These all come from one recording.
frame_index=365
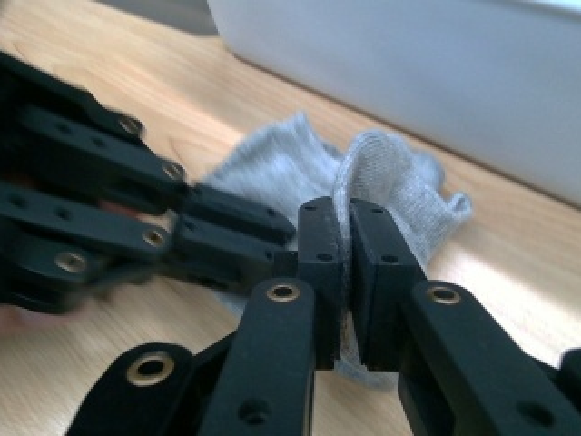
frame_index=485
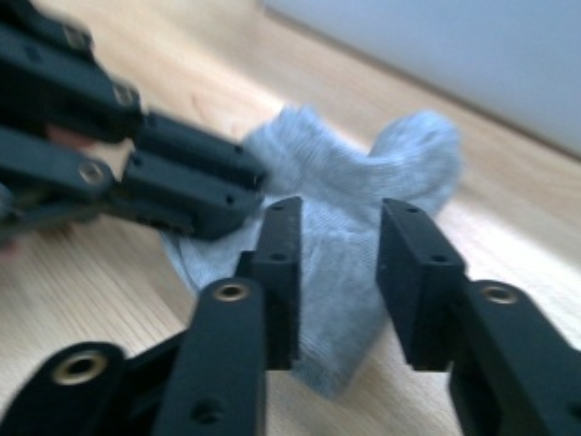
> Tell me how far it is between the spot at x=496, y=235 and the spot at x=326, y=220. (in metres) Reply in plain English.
About 0.069 m, straight-line.
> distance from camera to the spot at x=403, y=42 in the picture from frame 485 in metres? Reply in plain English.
Close to 0.167 m.
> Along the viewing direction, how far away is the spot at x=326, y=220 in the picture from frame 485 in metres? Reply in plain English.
Close to 0.108 m.
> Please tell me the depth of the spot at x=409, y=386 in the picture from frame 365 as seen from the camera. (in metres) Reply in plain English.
The camera is 0.070 m from the spot at x=409, y=386 in the picture from frame 365.
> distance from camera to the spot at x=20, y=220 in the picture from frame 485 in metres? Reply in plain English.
Looks like 0.093 m.
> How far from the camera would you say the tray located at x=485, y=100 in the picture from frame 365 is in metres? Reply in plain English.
Estimated at 0.148 m.
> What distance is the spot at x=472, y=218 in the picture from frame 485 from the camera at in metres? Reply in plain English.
Roughly 0.140 m from the viewpoint.
